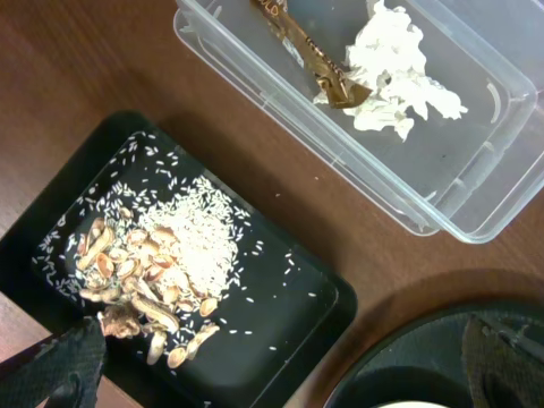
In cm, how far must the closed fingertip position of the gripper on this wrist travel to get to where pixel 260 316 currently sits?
26.1

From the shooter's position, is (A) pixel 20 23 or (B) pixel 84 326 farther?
(A) pixel 20 23

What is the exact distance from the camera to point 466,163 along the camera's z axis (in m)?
0.346

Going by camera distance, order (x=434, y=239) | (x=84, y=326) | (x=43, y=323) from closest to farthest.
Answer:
(x=84, y=326)
(x=43, y=323)
(x=434, y=239)

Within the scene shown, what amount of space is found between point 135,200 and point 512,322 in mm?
377

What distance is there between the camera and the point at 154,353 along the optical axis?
341mm

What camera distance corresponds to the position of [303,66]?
33.4 centimetres

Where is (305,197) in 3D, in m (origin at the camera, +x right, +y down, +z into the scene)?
(0.032, -0.006, 0.351)

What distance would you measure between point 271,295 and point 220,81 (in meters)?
0.209

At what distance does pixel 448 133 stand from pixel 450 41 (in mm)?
90

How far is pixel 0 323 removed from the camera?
13.73 inches

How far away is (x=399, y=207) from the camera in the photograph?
345 millimetres

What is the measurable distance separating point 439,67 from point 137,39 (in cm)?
29.2

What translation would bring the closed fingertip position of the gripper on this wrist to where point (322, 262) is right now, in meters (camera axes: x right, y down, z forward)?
(0.041, 0.016, 0.222)

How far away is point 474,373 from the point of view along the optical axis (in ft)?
0.287

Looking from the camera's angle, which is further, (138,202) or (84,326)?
(138,202)

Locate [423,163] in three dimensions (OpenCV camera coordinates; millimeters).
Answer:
(145, -38, 346)

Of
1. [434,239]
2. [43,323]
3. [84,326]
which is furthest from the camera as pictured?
[434,239]

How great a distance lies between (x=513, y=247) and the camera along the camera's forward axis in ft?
1.144

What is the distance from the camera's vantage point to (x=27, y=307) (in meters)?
0.317

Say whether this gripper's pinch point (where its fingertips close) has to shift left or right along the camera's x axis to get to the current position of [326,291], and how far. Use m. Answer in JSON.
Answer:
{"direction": "right", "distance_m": 0.049}

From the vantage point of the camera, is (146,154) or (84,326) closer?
(84,326)

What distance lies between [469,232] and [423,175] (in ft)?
0.349

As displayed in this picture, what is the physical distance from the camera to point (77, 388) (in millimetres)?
85

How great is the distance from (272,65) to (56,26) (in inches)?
8.28

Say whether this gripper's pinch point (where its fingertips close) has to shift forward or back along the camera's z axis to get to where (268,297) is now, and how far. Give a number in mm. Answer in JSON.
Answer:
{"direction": "forward", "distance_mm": 251}

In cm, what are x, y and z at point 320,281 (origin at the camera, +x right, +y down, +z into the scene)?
(4.6, 7.3, 34.5)
